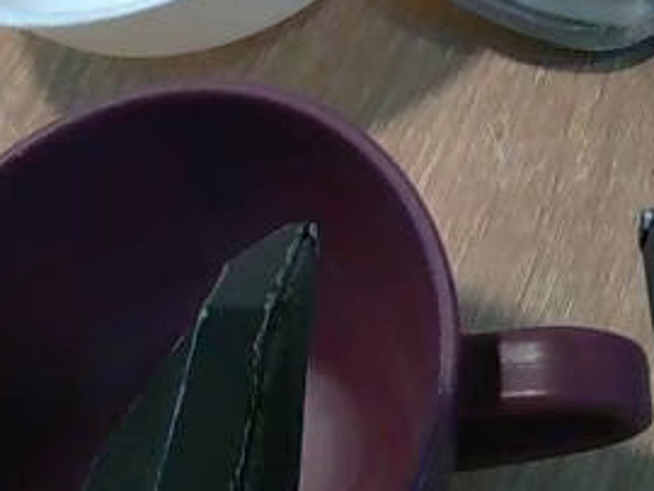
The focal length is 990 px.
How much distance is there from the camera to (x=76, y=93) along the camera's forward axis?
257 mm

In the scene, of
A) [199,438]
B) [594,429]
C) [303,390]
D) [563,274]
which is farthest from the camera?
[563,274]

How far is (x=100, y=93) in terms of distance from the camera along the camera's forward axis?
0.254 metres

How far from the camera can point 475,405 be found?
137 millimetres

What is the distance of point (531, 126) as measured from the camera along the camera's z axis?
209 millimetres

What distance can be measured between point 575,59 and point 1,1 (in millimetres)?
140

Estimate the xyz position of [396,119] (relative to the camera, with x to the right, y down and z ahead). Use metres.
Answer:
(0.016, -0.029, 0.221)

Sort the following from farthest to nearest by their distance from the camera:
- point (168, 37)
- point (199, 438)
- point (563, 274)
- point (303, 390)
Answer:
point (168, 37)
point (563, 274)
point (303, 390)
point (199, 438)

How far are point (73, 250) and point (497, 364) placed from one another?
83mm

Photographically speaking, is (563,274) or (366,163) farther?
(563,274)

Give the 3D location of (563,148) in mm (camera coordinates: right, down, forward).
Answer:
(50, -21, 204)

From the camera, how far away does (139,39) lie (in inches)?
8.92

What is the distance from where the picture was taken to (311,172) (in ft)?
0.545

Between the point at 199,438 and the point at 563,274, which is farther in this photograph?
the point at 563,274

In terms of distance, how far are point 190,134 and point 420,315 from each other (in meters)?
0.053

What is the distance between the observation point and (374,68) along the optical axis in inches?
9.00

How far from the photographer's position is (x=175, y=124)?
0.170m

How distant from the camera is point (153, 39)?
22.8cm

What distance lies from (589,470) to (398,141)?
8.1 centimetres

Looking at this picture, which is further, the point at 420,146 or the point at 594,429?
the point at 420,146

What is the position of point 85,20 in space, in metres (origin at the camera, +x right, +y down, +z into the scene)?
(-0.050, -0.048, 0.206)
